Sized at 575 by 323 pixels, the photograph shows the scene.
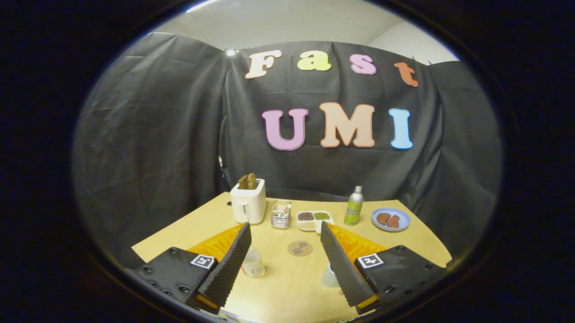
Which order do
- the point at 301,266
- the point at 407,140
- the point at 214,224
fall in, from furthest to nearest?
the point at 407,140, the point at 214,224, the point at 301,266

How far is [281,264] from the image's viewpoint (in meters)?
0.344

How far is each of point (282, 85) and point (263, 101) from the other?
0.611 ft

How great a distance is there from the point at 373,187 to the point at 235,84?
1.283m

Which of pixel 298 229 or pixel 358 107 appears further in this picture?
pixel 358 107

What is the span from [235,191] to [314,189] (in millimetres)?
551

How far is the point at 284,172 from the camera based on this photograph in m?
0.954

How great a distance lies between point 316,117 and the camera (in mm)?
854

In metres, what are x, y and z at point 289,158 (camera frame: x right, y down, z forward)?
(-0.012, -0.066, 0.933)

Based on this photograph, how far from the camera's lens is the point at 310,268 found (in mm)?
323

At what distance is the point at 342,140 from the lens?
0.850m

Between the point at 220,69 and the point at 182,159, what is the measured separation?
2.684 feet

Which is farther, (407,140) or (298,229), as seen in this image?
(407,140)

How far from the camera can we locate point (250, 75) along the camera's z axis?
86.2cm

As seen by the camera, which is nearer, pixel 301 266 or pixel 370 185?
pixel 301 266

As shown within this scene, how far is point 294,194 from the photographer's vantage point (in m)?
0.967

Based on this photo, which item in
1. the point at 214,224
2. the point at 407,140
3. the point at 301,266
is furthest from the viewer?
the point at 407,140

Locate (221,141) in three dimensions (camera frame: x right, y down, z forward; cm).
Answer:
(-48.6, -20.8, 92.4)

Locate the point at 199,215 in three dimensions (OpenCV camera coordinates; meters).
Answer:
(-0.447, 0.266, 0.576)

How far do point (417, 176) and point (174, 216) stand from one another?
1605 mm

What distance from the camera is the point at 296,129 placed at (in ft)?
2.918

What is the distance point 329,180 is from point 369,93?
0.725 m

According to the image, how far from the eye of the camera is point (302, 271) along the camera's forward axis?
1.025 feet
